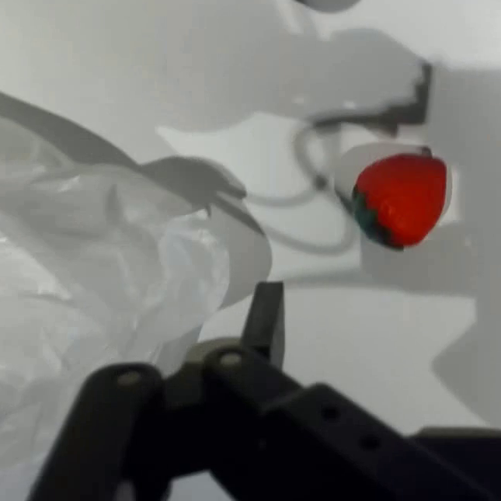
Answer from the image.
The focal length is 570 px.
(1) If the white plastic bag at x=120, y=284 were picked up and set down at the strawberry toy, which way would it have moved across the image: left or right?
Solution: right
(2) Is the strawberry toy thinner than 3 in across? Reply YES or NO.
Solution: YES
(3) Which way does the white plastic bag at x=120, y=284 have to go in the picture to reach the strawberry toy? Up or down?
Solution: up
